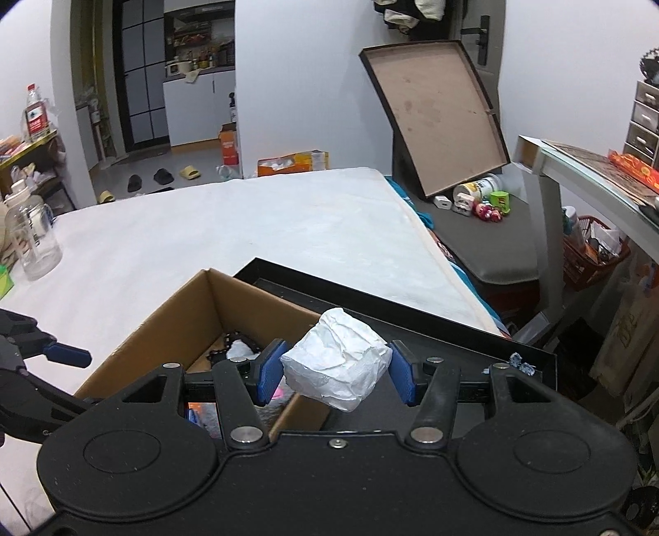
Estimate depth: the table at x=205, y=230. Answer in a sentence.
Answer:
The distance between the lens and the table at x=205, y=230 is 54.9 cm.
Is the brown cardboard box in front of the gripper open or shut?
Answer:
It is open.
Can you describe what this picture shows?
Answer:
A black gripper with blue-tipped fingers holds a crumpled white item above a cardboard box and a black tray on a white surface, with a room and a kitchen area behind.
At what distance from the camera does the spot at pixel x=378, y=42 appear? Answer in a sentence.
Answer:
The distance from the camera to the spot at pixel x=378, y=42 is 129.3 cm.
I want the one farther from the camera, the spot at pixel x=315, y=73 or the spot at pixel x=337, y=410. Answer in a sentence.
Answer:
In this photo, of the spot at pixel x=315, y=73 and the spot at pixel x=337, y=410, the more distant one is the spot at pixel x=315, y=73.
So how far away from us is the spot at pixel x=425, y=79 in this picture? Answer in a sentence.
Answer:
Looking through the camera, the spot at pixel x=425, y=79 is about 69.3 cm away.
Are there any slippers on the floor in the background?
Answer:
Yes, there are slippers on the floor.
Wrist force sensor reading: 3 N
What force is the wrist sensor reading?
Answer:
3 N
